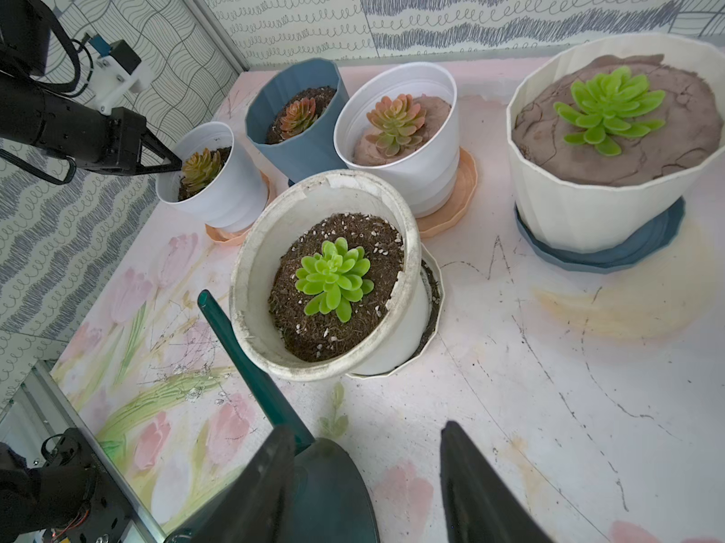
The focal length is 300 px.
What left/right and up/down correction puts the orange-tipped succulent at <398, 116> dead ahead of the jaws?
1. 3.3 cm to the right, then 7.7 cm down
2. 3.3 cm to the left, then 7.7 cm up
3. 3.3 cm to the left, then 7.7 cm down
4. 3.3 cm to the right, then 7.7 cm up
Answer: 4.
By how much should the gripper move forward to bring its tips level with the worn white pot at <337, 191>?
1. 9.2 cm
2. 21.5 cm
3. 6.0 cm
4. 14.1 cm
Answer: 2.
is the green succulent at <331, 272> left of the jaws
1. Yes
2. No
Answer: 1.
